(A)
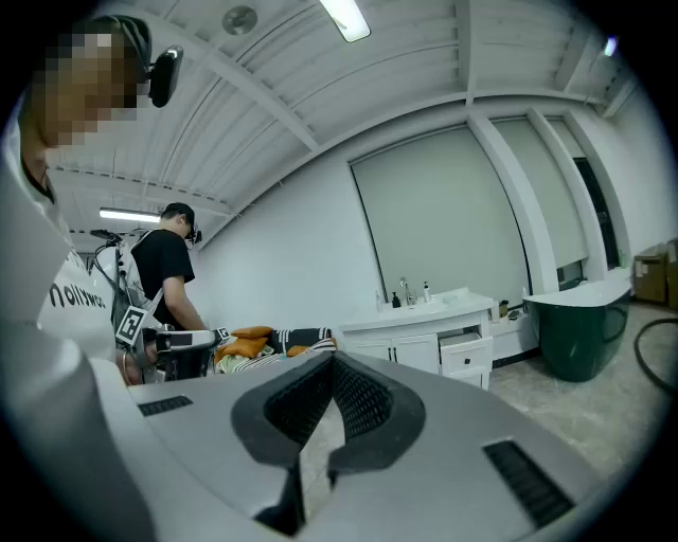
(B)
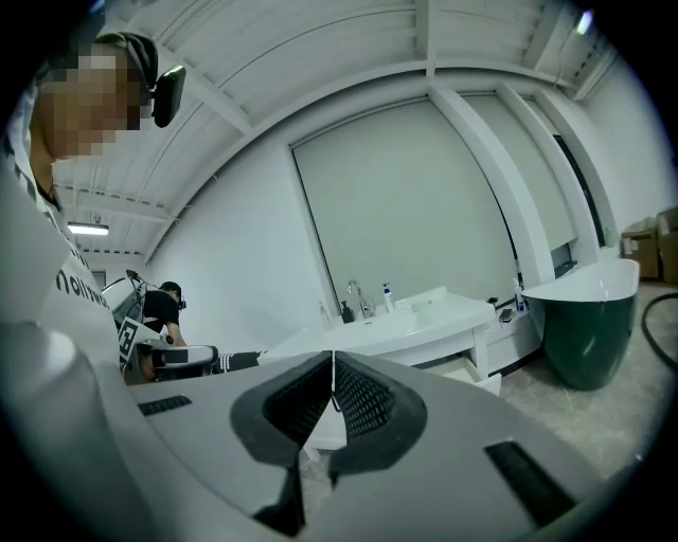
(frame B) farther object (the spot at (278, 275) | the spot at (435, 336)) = The spot at (278, 275).
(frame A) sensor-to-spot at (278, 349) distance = 6.2 feet.
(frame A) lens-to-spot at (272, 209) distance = 7.1 feet.
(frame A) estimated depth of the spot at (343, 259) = 5.5 feet.
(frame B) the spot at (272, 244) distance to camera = 4.1 feet.
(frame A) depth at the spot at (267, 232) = 7.3 feet.
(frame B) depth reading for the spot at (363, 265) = 4.0 feet.
